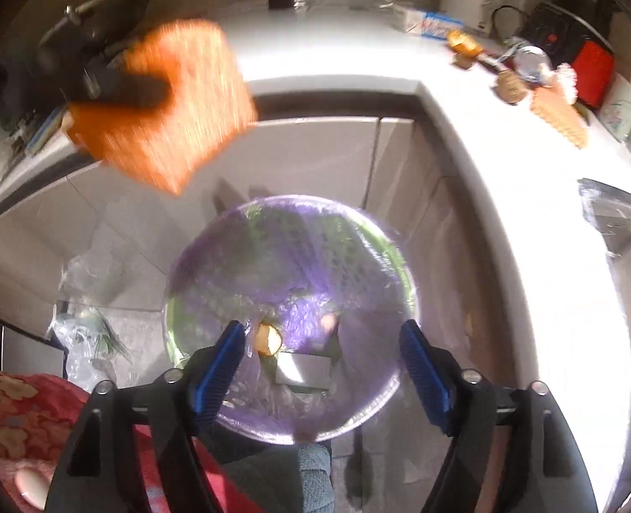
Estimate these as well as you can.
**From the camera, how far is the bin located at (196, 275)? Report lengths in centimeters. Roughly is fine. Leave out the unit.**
28

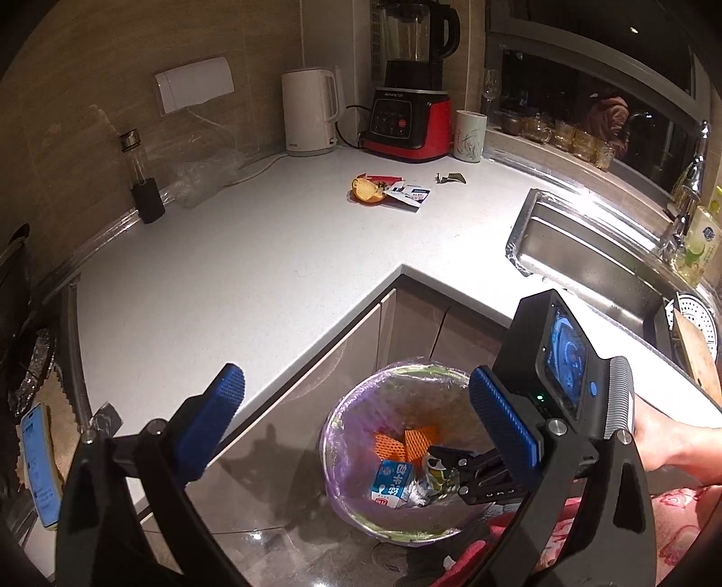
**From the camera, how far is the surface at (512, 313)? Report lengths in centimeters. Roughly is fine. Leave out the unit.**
29

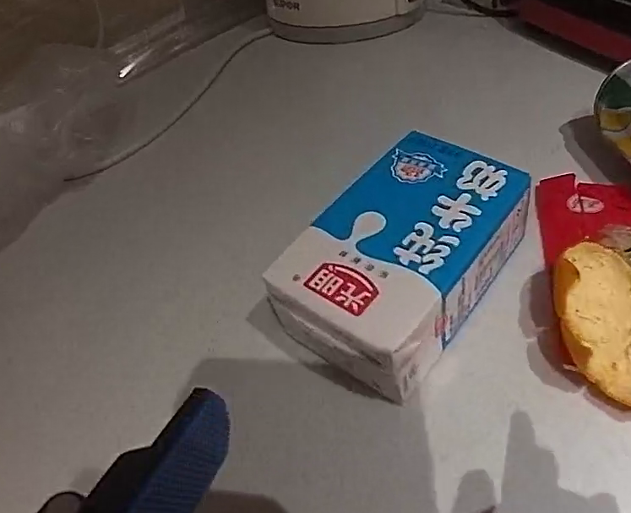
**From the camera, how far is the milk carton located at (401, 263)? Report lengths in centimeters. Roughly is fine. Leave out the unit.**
19

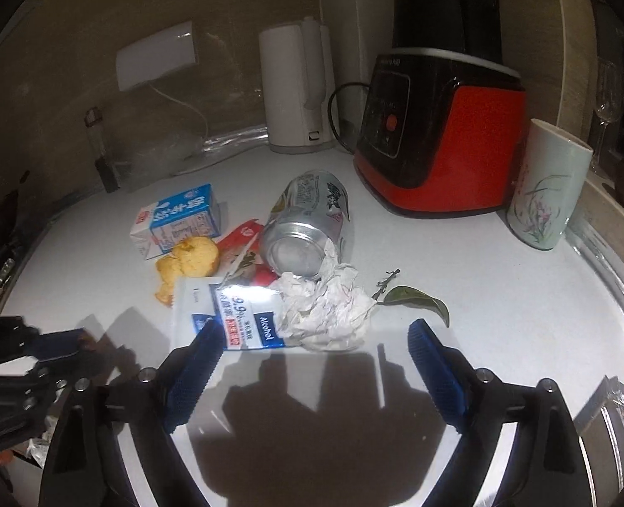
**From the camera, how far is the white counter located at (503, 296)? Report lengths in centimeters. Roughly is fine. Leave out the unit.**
18

